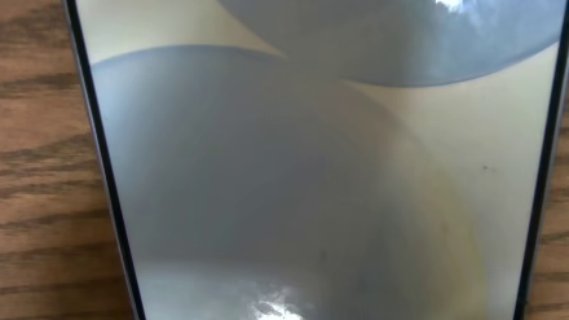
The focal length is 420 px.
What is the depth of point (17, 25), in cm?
7.0
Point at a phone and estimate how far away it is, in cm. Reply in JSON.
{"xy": [325, 121], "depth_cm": 6.9}
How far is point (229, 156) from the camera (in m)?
0.07
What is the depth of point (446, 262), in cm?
7.8
